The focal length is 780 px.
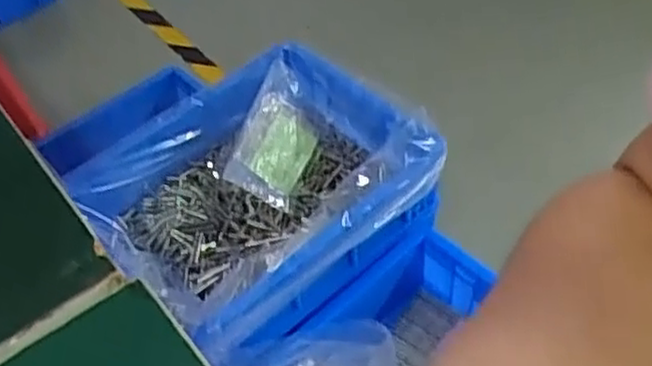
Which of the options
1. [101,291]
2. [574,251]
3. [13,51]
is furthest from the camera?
[13,51]

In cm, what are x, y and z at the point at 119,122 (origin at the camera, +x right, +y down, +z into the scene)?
(-29.7, -8.7, 111.0)

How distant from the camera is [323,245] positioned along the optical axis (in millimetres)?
847

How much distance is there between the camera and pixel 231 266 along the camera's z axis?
914 mm

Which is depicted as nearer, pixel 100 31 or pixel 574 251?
pixel 574 251

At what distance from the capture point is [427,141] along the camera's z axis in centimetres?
90.4

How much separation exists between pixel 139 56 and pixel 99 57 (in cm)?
7.5

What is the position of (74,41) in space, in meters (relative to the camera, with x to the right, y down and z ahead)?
(-0.453, -0.255, 1.388)

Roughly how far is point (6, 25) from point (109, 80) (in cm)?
19.6

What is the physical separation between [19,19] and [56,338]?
1185mm

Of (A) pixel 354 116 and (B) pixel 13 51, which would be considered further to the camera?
(B) pixel 13 51

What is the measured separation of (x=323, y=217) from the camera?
3.034 feet

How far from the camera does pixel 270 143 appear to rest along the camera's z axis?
94.8cm

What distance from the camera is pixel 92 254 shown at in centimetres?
33.8

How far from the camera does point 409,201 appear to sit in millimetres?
897

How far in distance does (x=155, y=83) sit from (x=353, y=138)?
34.0cm

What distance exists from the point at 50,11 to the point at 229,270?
72.0 centimetres

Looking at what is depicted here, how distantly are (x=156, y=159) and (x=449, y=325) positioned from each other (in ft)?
1.374

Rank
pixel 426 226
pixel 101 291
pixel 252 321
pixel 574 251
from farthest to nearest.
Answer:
1. pixel 426 226
2. pixel 252 321
3. pixel 101 291
4. pixel 574 251

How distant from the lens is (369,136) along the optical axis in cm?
100.0

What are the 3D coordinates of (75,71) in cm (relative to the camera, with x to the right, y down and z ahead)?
(-45.1, -20.1, 138.9)

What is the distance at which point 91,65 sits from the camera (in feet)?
4.560

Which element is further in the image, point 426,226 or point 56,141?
point 56,141
